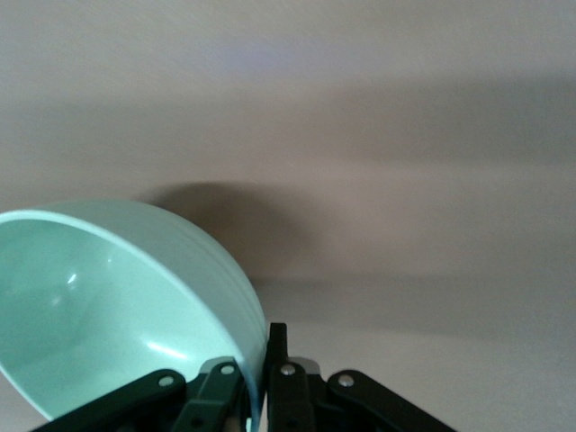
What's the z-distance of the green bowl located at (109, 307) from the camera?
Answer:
Roughly 17.9 cm from the viewpoint.
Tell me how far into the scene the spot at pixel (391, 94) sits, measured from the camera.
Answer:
13.9 cm, roughly.
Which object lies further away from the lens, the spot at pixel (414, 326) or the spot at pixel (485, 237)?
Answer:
That's the spot at pixel (414, 326).
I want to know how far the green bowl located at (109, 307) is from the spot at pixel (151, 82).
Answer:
Roughly 11.4 cm.
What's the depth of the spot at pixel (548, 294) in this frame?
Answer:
That's 16.4 cm.
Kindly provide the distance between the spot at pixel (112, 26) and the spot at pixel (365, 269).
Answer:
Roughly 15.9 cm in a straight line.
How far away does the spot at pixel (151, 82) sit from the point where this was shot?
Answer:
That's 15.4 cm.
